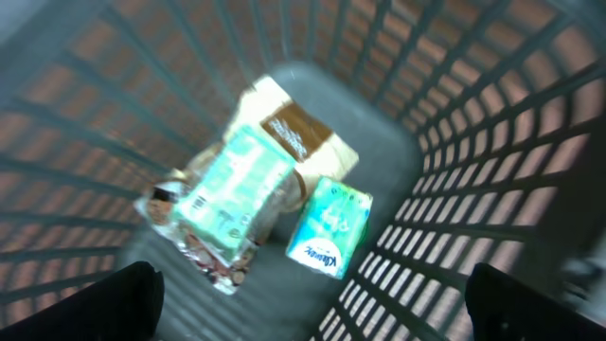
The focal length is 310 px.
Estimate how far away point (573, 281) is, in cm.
12.3
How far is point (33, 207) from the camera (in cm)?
22.1
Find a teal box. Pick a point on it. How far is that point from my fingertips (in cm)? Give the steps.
Where the fingertips would meet: at (300, 280), depth ≈ 9.5 cm
Teal box: at (333, 219), depth ≈ 25.9 cm
Ahead = object depth - fingertip depth = 25.9 - 9.5 = 16.4 cm
Right of the fingertips ≈ 2.6 cm
Down from the fingertips ≈ 0.6 cm
Distance = √(ahead² + right² + down²) = √(16.4² + 2.6² + 0.6²) = 16.6 cm
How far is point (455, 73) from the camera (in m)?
0.26
